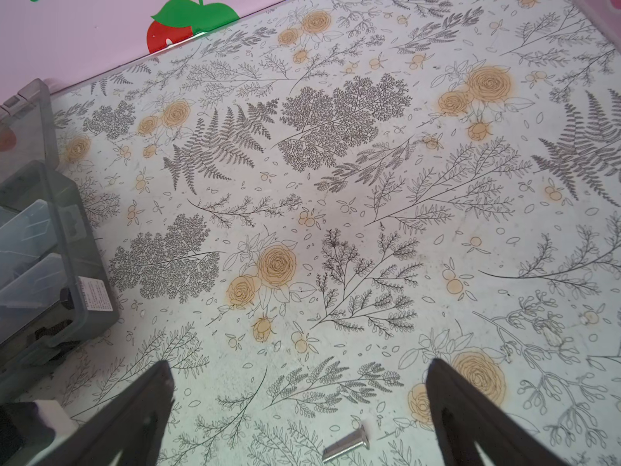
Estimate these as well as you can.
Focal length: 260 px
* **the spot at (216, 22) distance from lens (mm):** 395
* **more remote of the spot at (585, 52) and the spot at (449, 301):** spot at (585, 52)
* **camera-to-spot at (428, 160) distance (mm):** 264
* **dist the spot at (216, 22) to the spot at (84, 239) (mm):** 350
